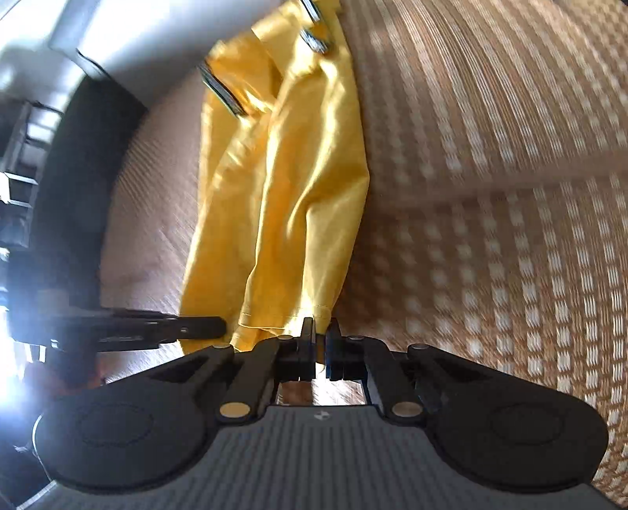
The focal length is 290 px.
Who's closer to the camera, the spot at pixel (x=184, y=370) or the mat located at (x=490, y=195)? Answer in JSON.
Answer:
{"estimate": "spot at pixel (x=184, y=370)"}
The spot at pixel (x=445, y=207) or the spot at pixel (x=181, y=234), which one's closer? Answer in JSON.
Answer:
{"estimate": "spot at pixel (x=445, y=207)"}
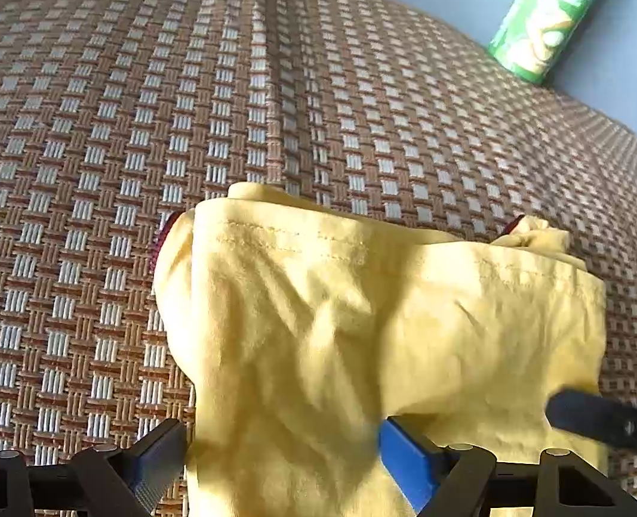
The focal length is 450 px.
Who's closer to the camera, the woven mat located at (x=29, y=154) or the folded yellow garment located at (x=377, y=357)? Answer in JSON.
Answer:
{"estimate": "folded yellow garment"}
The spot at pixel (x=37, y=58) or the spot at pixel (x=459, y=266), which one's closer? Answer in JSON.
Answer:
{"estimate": "spot at pixel (x=459, y=266)"}
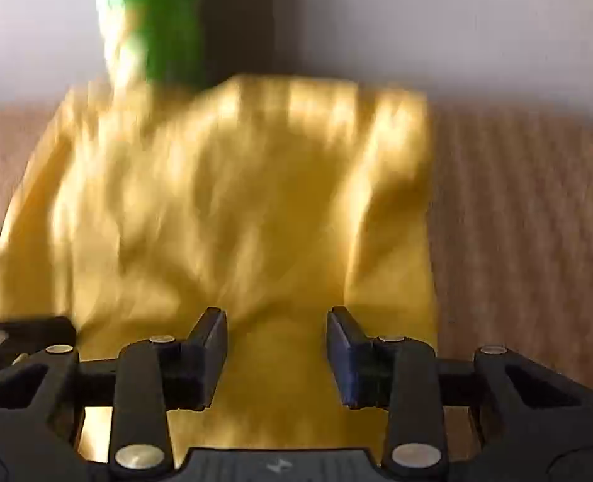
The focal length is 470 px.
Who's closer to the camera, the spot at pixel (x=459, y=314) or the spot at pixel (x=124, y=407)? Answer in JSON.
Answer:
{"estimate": "spot at pixel (x=124, y=407)"}
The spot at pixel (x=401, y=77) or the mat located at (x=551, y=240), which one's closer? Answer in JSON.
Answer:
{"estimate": "mat located at (x=551, y=240)"}
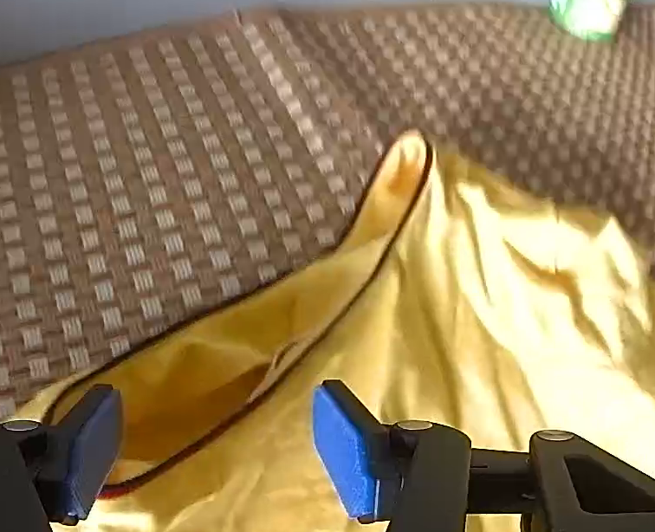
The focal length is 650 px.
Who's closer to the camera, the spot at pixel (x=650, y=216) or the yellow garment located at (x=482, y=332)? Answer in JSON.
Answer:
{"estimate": "yellow garment located at (x=482, y=332)"}
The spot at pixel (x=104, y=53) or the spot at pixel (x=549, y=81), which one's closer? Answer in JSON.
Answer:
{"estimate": "spot at pixel (x=104, y=53)"}
